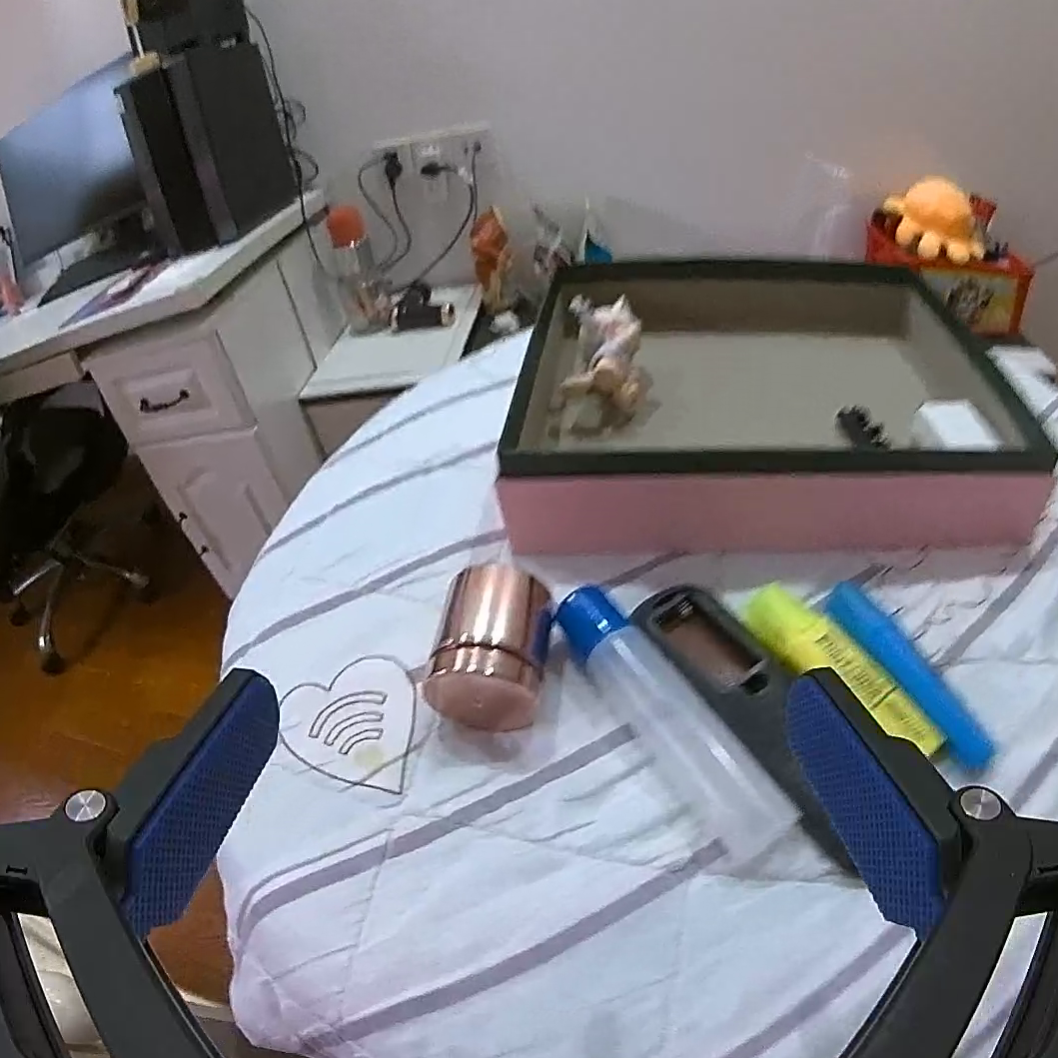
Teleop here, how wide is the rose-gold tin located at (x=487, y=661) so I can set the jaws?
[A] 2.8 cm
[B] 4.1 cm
[B] 4.1 cm
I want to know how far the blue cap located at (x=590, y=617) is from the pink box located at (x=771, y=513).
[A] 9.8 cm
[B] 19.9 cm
[A] 9.8 cm
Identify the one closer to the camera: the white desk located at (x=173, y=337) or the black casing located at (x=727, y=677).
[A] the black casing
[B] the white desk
[A] the black casing
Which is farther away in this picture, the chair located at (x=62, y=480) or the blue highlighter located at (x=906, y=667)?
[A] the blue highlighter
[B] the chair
[B] the chair
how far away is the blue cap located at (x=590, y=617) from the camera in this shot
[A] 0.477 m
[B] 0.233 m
[B] 0.233 m
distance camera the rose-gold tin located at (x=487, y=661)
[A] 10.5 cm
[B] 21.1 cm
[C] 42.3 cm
[B] 21.1 cm
